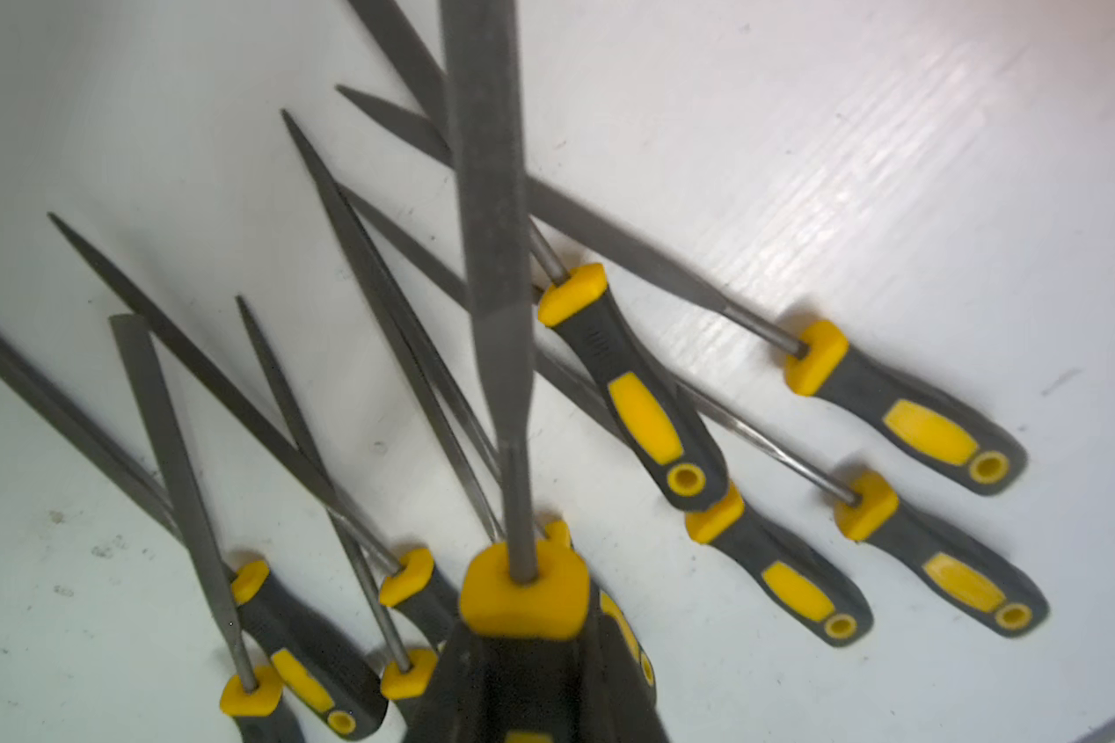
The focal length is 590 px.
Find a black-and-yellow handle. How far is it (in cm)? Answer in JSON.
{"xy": [924, 420], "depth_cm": 13.5}
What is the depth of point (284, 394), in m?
0.149
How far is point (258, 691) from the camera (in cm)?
17.8
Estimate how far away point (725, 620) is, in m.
0.178
